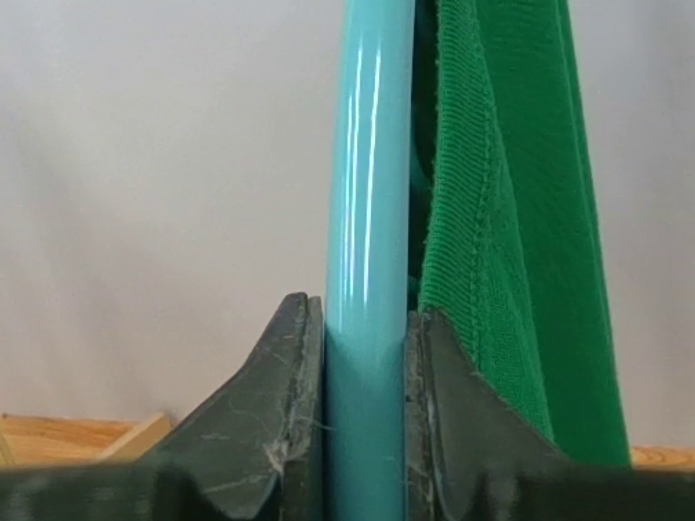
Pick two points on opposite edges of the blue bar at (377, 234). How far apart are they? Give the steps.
Real span ≈ 1.1 cm
Edge pixels: (330, 233), (407, 235)
Span in the image = sqrt((407 - 330)^2 + (235 - 233)^2) = 77 px
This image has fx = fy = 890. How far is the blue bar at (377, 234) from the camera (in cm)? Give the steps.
Distance from the camera = focal length * real span / span in the image = 890 * 1.1 / 77 = 12.7 cm
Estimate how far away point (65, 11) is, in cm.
59.4
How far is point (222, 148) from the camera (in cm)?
62.3
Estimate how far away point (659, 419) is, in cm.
66.3
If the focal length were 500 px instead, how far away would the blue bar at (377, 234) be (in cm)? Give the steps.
Distance from the camera = focal length * real span / span in the image = 500 * 1.1 / 77 = 7.1 cm
